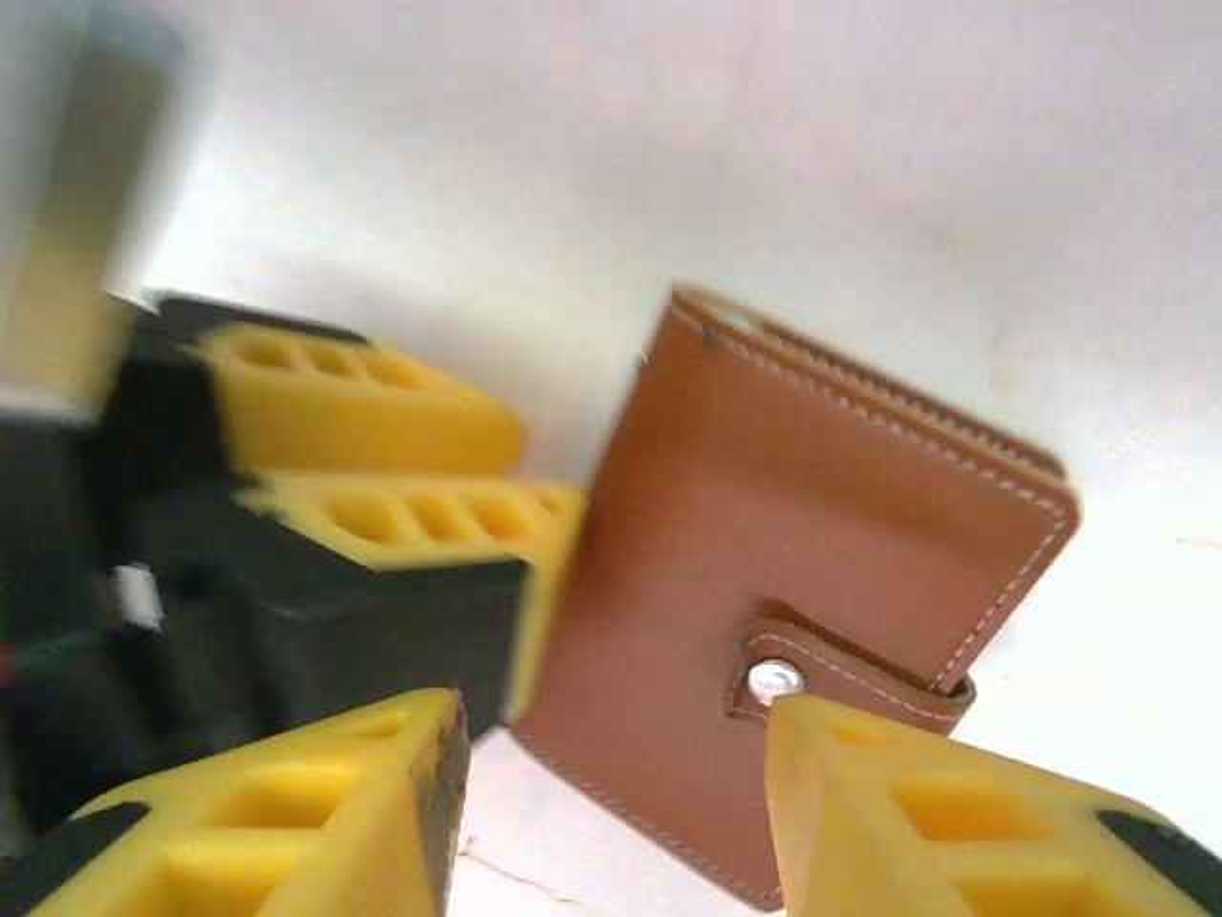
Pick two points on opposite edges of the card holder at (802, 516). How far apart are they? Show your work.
Actual span ≈ 10.7 cm
Edge pixels: (666, 845), (889, 379)
Span in the image = √((889 − 666)² + (845 − 379)²) = 517 px
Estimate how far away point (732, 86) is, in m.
0.134
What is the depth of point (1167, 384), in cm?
11.9
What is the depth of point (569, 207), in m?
0.152
